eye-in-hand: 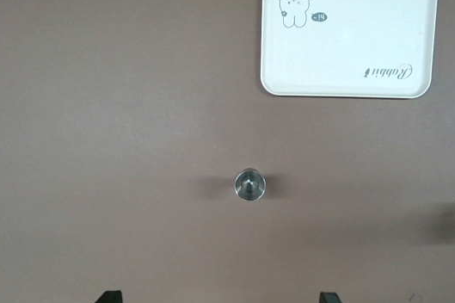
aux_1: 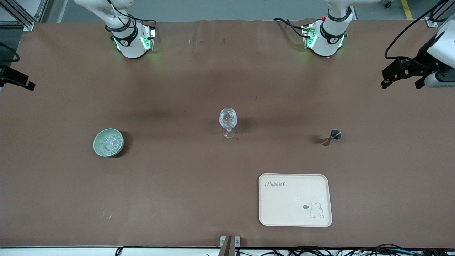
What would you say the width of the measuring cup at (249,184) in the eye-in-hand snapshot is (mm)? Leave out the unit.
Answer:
60
